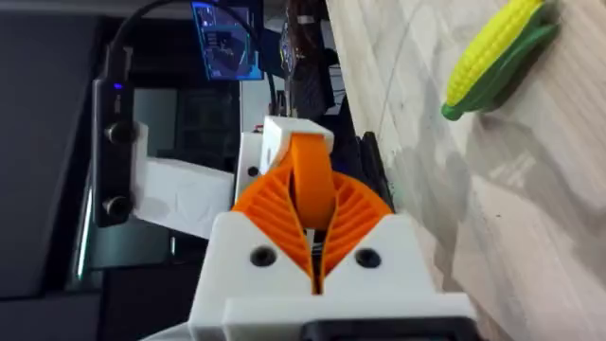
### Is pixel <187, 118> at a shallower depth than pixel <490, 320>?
Nope

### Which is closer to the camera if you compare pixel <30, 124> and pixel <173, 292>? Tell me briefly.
That's pixel <173, 292>.

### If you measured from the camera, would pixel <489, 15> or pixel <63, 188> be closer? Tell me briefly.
Going with pixel <489, 15>.

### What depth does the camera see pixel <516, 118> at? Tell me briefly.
Roughly 0.22 m.

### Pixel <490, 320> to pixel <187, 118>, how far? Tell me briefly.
Around 3.44 m, point to point.

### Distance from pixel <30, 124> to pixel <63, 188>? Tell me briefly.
About 0.52 m.

